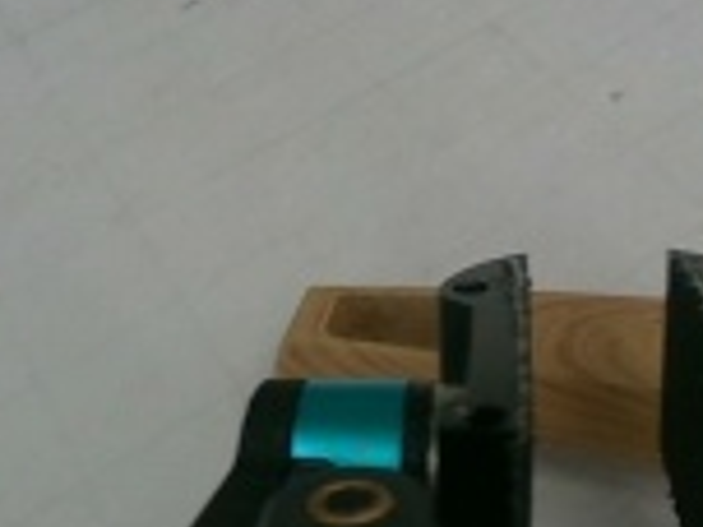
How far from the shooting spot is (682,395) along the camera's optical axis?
91 mm

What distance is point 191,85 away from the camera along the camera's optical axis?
7.41 inches

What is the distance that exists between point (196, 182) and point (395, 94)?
37 mm

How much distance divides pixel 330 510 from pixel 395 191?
0.327 ft

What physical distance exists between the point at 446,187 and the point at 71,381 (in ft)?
0.21

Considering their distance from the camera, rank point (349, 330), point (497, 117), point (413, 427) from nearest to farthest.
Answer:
point (413, 427)
point (349, 330)
point (497, 117)

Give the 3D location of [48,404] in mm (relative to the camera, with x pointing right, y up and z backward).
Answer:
(-43, -21, -152)

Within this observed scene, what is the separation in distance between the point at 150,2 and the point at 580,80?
8.8 centimetres

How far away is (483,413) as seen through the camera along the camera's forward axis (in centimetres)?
7.4

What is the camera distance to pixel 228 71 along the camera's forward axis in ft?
0.62

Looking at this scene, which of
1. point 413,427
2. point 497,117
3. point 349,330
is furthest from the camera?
point 497,117

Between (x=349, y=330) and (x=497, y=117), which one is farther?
(x=497, y=117)

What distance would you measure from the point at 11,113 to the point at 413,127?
7.6cm

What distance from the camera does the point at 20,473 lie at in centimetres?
14.6

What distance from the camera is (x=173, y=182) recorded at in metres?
0.17

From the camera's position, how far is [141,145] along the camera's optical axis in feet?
0.59

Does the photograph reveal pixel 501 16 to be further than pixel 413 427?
Yes

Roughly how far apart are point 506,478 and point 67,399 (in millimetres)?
96

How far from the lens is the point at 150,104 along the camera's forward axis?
0.615 ft

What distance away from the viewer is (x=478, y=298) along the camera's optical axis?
0.303ft

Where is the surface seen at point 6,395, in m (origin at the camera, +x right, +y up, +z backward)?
(-0.050, -0.020, -0.155)

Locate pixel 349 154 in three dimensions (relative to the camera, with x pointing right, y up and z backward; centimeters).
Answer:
(0.0, 1.8, -17.0)
